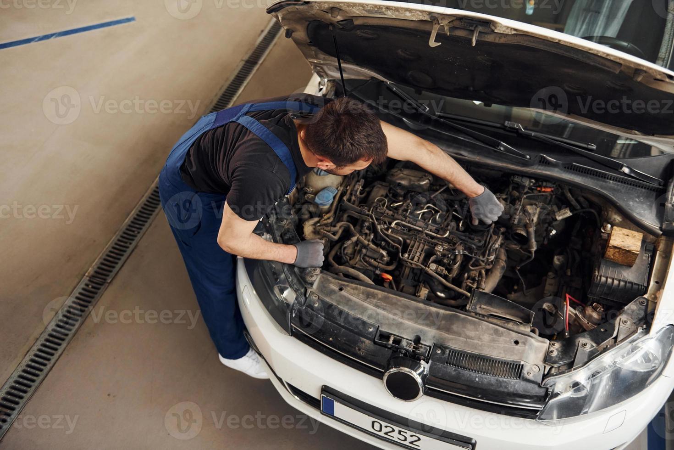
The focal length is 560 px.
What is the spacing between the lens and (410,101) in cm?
264

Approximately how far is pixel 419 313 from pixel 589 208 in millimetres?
963

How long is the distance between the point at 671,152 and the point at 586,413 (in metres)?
1.14

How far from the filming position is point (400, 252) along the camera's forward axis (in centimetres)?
249

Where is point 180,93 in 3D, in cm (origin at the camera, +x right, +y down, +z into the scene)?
(-118, -99, 425)

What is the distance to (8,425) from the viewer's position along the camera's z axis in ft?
9.25

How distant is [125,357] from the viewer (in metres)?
3.04

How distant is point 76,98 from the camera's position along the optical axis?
4.20 metres

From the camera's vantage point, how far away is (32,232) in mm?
3504

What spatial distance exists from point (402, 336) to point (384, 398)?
0.80 feet

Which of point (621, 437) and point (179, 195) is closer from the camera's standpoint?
point (621, 437)

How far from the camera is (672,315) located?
212cm

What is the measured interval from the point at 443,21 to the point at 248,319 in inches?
56.3

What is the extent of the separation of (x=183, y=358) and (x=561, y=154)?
216 cm

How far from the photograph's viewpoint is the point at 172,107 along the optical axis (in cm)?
416

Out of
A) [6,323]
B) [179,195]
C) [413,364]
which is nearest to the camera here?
[413,364]

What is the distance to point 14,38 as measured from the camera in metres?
4.64

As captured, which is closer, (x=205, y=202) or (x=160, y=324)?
(x=205, y=202)

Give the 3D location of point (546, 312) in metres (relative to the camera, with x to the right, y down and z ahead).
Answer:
(0.87, 0.36, 2.35)

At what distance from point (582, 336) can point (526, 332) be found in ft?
0.66

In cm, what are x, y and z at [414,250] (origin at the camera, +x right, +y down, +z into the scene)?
(34, 11, 249)

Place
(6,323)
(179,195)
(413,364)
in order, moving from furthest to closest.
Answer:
(6,323) → (179,195) → (413,364)
